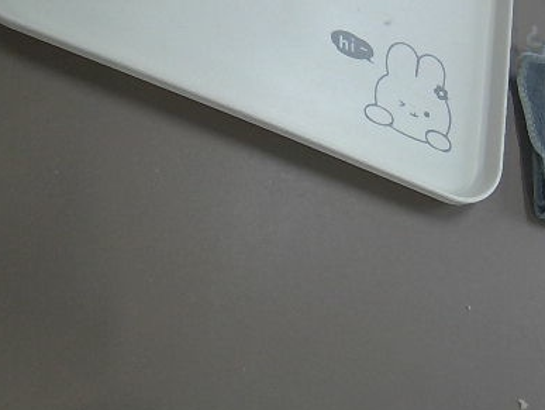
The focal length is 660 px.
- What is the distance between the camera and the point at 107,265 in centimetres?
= 28.9
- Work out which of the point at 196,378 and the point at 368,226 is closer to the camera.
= point at 196,378
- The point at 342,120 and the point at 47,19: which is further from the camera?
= point at 342,120
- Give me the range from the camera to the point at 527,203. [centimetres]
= 40.3
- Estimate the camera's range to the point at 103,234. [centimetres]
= 29.3
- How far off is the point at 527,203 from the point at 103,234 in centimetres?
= 25.7
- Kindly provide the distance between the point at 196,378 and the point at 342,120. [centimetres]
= 16.3
